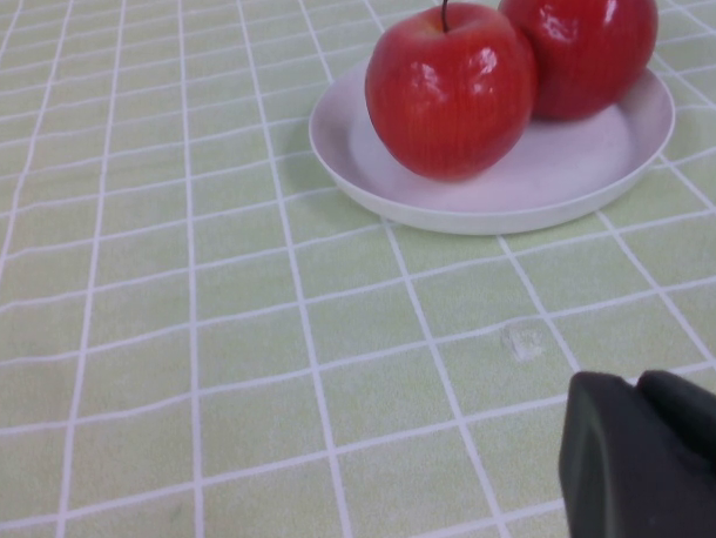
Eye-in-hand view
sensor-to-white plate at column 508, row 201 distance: 14 inches
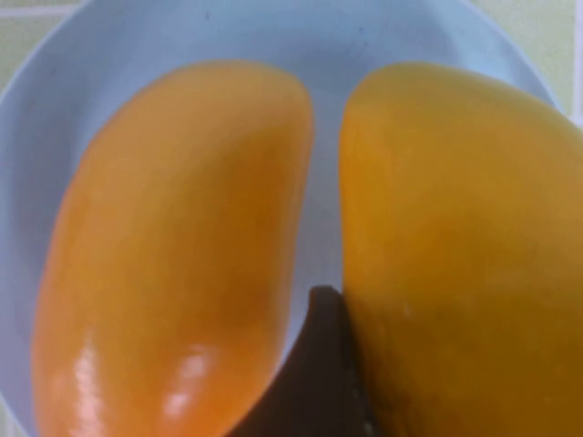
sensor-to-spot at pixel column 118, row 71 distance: 7 inches
